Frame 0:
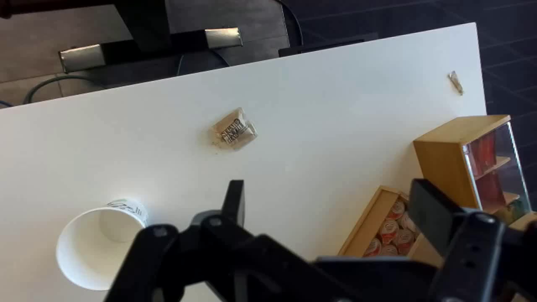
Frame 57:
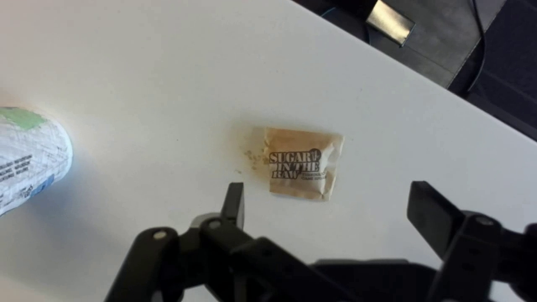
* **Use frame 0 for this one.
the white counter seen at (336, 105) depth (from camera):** 49.4 cm
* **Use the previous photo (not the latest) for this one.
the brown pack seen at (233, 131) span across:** 6.2 cm
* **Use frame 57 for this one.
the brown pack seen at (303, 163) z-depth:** 20.9 cm
